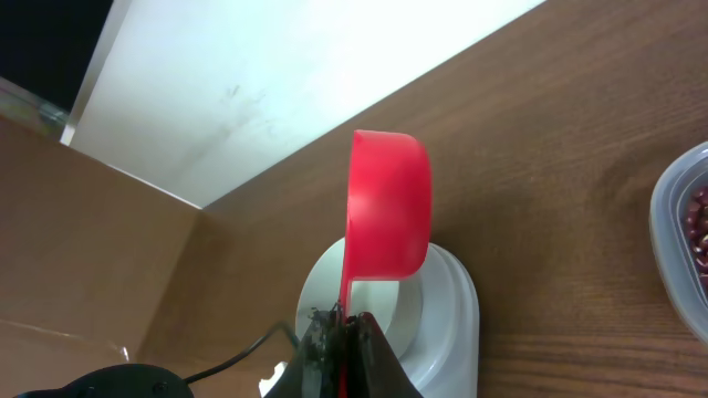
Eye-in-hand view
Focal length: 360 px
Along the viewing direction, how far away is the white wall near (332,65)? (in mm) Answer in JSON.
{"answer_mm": 568}
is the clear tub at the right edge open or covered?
it's open, with dark red pieces visible inside.
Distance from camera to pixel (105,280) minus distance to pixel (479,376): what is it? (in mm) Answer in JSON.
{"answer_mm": 594}
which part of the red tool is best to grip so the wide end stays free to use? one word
handle
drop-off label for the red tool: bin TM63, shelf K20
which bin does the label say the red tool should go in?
bin TM63
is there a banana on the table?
no, there isn't one
